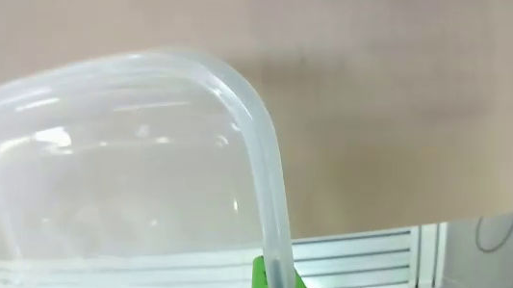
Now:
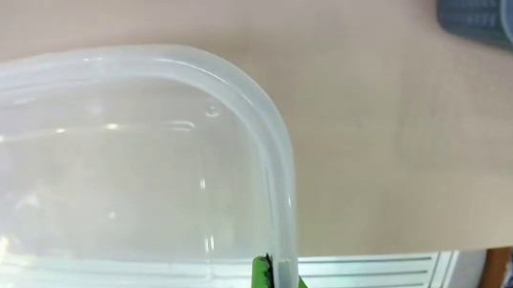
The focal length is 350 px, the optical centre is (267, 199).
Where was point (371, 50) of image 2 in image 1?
[213, 12]
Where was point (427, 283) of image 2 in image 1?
[414, 280]
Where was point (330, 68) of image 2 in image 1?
[176, 42]
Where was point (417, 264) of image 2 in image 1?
[397, 257]
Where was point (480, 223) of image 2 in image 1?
[422, 190]
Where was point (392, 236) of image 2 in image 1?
[296, 215]
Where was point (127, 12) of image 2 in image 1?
[22, 42]
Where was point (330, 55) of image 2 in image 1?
[173, 29]
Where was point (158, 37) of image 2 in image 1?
[42, 56]
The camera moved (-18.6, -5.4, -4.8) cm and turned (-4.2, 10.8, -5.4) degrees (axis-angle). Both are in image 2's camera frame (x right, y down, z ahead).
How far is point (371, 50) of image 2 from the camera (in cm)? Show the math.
In image 1: (213, 12)
Lens distortion: too large to triangulate
Depth by eye ≈ 31.1 cm
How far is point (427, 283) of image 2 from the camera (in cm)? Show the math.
In image 1: (414, 280)
Lens distortion: too large to triangulate
Depth by eye ≈ 61.3 cm
